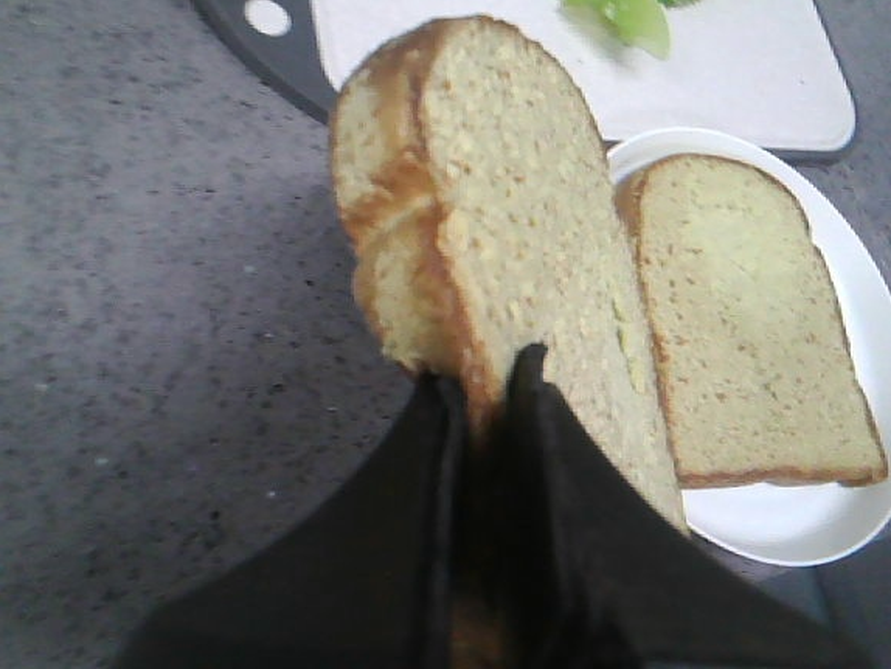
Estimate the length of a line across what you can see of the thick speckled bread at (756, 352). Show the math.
Actual size ≈ 14.0 cm
Endpoints: (713, 157), (785, 482)
Apparent size = √((785 − 713)² + (482 − 157)²) = 333 px
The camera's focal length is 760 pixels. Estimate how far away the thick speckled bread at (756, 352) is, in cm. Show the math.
Depth = focal length × actual size / apparent size = 760 × 14.0 / 333 = 32.0 cm
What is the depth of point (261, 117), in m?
0.279
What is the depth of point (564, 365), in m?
0.139
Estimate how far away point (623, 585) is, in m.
0.066
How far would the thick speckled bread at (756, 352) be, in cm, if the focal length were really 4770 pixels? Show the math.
Depth = focal length × actual size / apparent size = 4770 × 14.0 / 333 = 200.5 cm
